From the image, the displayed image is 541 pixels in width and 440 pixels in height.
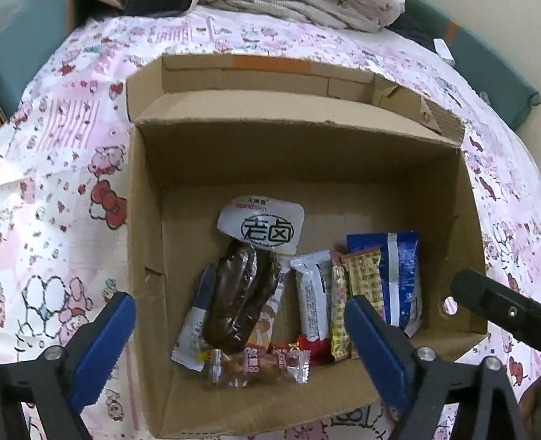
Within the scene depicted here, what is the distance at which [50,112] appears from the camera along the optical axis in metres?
0.285

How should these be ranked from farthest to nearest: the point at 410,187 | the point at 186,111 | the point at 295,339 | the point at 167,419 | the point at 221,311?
the point at 410,187, the point at 295,339, the point at 221,311, the point at 186,111, the point at 167,419

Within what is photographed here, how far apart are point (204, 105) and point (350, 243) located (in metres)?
0.176

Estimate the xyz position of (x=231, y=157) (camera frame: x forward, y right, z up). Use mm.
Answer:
(196, -28, 47)

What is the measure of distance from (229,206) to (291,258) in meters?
0.071

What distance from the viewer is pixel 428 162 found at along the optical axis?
24.2 cm

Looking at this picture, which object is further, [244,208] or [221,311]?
[244,208]

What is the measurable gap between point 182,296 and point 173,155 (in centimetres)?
11.8

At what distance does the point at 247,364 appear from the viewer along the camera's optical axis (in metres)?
0.179

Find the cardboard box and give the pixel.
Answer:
[145, 221]

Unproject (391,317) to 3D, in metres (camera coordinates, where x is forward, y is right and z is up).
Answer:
(0.224, 0.114, -0.089)

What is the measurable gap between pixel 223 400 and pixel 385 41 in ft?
3.619

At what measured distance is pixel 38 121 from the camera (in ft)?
0.905

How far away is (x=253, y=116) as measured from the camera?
158 millimetres

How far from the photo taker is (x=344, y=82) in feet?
1.082

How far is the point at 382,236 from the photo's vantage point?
24.7cm

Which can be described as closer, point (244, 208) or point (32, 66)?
point (244, 208)

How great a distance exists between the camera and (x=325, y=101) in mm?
248
